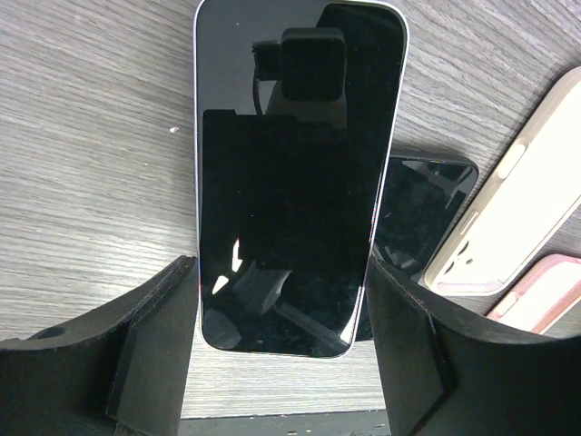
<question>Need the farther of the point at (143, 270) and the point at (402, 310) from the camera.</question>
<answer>the point at (143, 270)</answer>
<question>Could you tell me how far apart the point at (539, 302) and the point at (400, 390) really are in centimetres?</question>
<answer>28.1 cm</answer>
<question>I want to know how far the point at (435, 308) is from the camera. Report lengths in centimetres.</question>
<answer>8.8 cm</answer>
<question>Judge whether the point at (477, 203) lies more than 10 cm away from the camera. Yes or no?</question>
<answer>yes</answer>
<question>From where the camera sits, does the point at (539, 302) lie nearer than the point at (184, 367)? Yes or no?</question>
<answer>no</answer>
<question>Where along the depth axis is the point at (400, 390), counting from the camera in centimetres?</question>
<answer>9.6 cm</answer>
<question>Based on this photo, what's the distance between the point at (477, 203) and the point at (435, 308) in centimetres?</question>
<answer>14.9 cm</answer>
